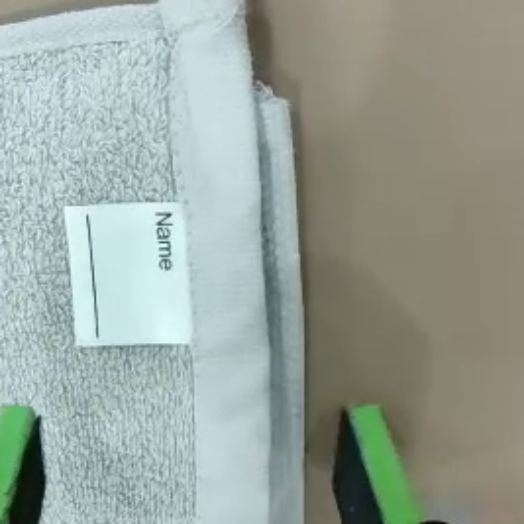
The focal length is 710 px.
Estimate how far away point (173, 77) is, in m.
0.142
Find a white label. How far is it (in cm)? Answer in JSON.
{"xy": [130, 248], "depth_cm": 15.6}
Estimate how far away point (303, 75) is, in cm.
13.6
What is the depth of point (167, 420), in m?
0.165
